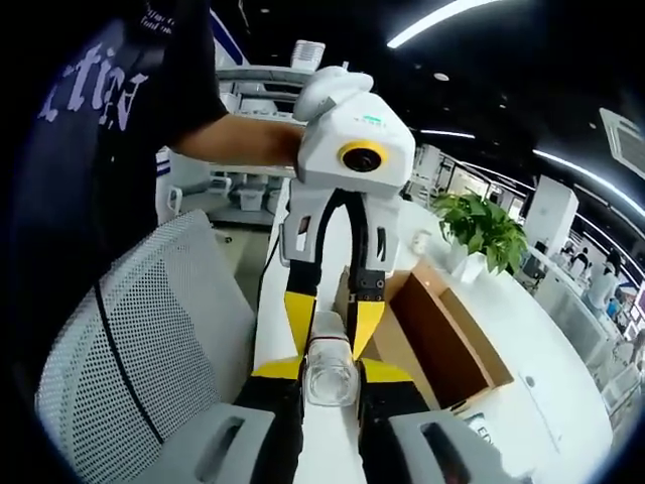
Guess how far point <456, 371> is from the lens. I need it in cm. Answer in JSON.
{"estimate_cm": 26.2}
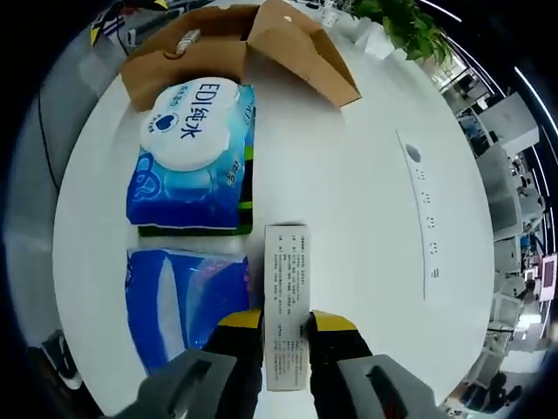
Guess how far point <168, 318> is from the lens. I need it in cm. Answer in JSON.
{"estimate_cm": 8.5}
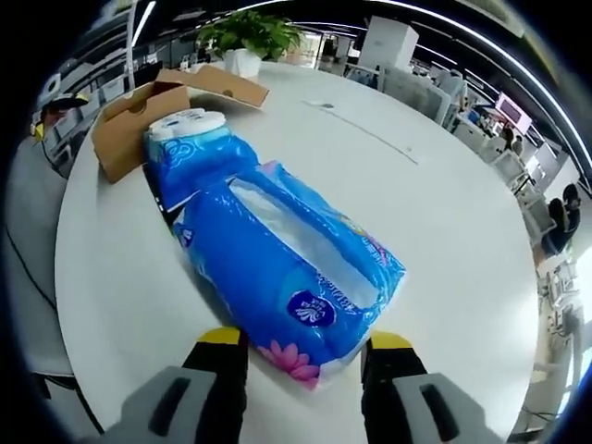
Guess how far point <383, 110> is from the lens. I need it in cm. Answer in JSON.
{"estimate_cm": 46.3}
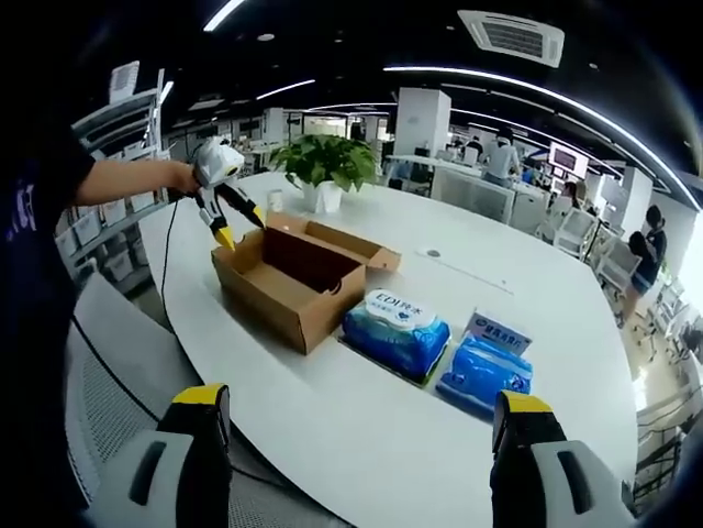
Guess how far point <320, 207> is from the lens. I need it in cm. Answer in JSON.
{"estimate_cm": 81.7}
